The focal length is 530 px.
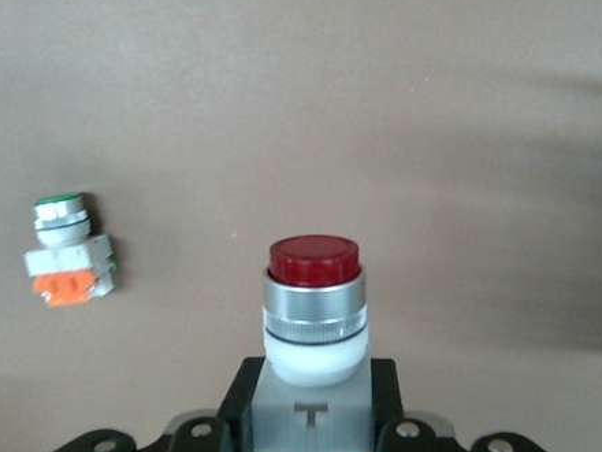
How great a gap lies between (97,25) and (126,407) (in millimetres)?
245

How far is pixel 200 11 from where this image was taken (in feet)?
1.01

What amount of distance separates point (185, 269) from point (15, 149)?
0.12 meters

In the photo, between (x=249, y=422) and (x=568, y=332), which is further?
(x=568, y=332)

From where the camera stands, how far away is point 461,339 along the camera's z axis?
1.108 ft

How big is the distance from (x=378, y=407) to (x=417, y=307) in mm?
213

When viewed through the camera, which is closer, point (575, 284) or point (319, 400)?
point (319, 400)

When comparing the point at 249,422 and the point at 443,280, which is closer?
the point at 249,422

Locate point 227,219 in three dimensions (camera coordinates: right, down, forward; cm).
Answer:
(-4.5, -0.4, 33.4)

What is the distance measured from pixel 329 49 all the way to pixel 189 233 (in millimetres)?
141

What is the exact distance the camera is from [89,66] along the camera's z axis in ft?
1.05

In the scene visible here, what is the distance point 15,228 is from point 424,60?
0.27 metres

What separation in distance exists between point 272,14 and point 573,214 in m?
0.22

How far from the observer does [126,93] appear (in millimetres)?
322

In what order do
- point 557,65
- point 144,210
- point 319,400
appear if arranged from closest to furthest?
1. point 319,400
2. point 557,65
3. point 144,210

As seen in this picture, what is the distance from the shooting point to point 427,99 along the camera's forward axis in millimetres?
305

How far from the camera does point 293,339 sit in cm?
13.5

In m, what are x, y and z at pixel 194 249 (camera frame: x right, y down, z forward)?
(-0.066, 0.015, 0.341)

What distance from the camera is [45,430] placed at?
15.05 inches

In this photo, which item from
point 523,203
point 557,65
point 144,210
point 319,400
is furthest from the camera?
point 144,210

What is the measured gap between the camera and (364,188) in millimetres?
321

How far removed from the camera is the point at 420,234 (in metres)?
0.33

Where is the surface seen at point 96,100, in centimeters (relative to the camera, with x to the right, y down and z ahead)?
(-12.1, -7.5, 32.5)
